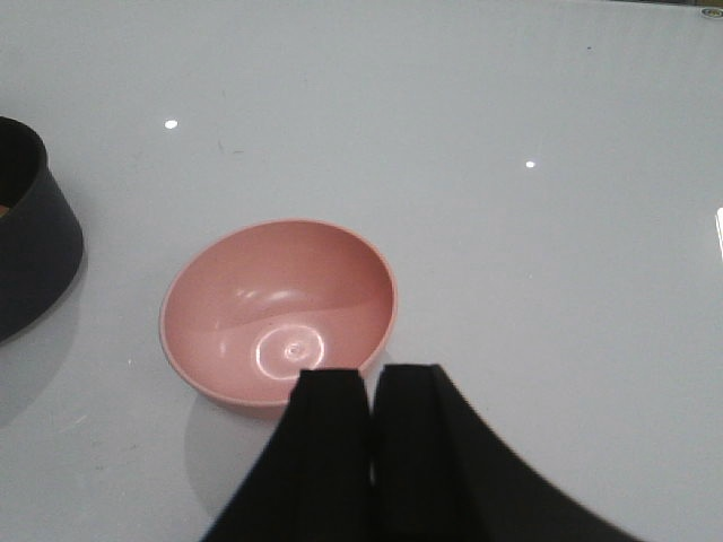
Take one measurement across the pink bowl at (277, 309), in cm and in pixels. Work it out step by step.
Physical span ≈ 13.0 cm
Edge pixels: (169, 361), (383, 262)
Span in pixels = √((383 − 169)² + (361 − 262)²) = 236 px
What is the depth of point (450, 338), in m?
0.367
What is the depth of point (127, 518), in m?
0.298
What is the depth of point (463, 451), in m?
0.083
